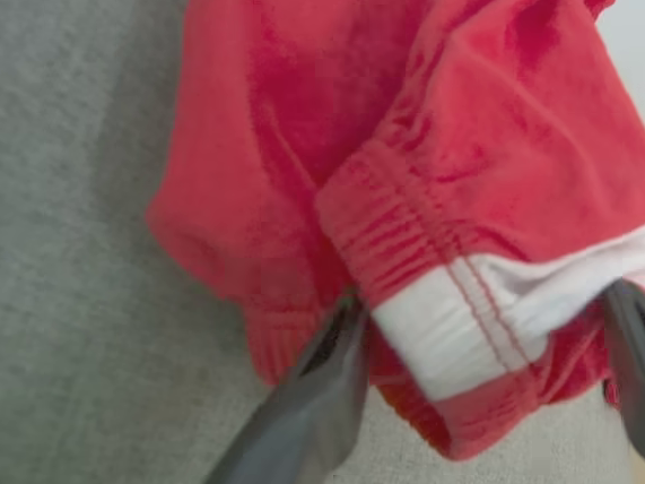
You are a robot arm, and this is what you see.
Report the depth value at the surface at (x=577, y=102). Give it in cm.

~11.2 cm

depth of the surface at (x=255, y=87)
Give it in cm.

~10.9 cm

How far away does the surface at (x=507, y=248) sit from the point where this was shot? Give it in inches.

~3.5 in

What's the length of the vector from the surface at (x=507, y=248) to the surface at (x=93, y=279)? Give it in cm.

~7.1 cm

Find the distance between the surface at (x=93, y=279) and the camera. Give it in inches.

~4.2 in

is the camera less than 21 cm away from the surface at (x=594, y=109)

Yes

